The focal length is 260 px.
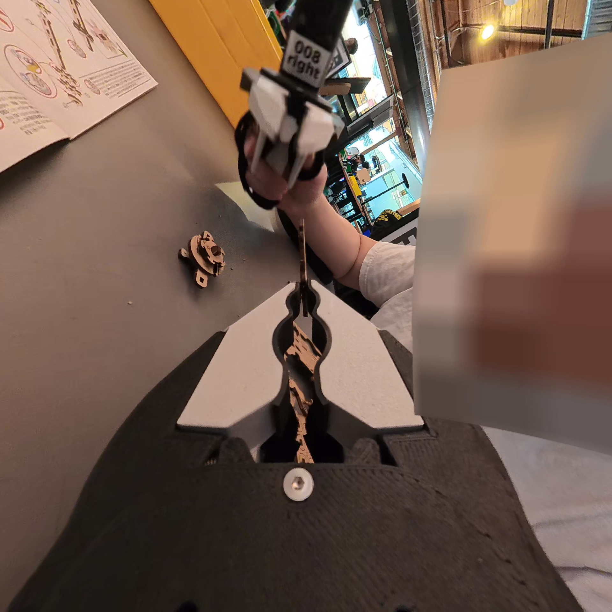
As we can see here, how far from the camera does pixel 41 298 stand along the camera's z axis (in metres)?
0.102

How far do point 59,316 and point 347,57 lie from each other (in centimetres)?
311.9

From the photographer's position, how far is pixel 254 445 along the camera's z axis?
0.072m

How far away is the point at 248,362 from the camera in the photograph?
0.083 m

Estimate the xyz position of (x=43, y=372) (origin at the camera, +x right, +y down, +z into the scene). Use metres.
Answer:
(-0.096, 0.024, 0.094)

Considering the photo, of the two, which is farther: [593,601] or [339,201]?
[339,201]

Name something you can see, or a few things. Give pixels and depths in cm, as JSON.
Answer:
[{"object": "thin wooden strip", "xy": [303, 270], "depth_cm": 14.9}, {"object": "grey table", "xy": [99, 331], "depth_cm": 11.6}, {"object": "small round wooden sub-assembly", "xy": [203, 256], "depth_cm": 17.8}, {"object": "open instruction booklet", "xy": [49, 83], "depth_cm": 14.0}, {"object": "yellow box", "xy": [225, 49], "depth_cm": 32.2}]

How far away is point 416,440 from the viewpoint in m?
0.061

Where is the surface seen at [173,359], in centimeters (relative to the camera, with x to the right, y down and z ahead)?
(-7.4, 3.0, 14.3)

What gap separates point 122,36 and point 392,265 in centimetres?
40.7

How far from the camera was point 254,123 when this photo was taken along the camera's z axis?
0.219 m

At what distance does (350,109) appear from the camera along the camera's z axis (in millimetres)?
3450

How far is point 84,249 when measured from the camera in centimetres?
12.4

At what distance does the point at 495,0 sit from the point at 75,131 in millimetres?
5822

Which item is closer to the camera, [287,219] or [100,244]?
[100,244]

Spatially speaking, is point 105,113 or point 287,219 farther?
point 287,219

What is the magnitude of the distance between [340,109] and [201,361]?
339.8 cm

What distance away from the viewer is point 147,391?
4.88 inches
